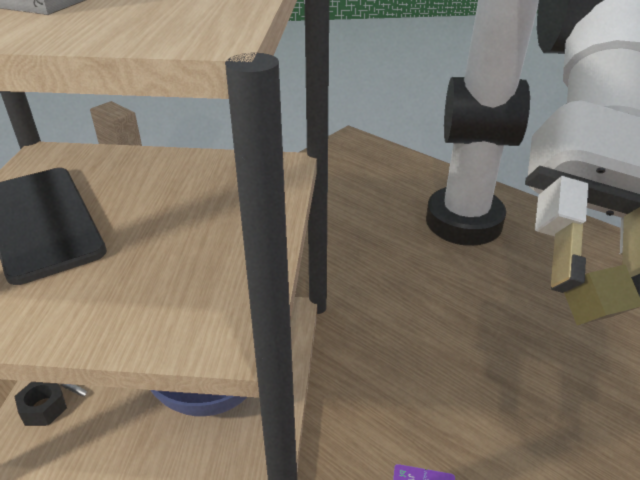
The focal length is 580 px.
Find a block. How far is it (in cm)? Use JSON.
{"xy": [603, 295], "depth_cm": 32.2}
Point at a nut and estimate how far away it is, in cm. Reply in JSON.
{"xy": [43, 410], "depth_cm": 53.0}
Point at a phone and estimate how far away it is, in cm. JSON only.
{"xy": [45, 227], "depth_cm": 45.0}
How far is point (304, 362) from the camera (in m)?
0.602
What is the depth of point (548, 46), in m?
0.431
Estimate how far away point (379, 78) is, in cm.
292.5
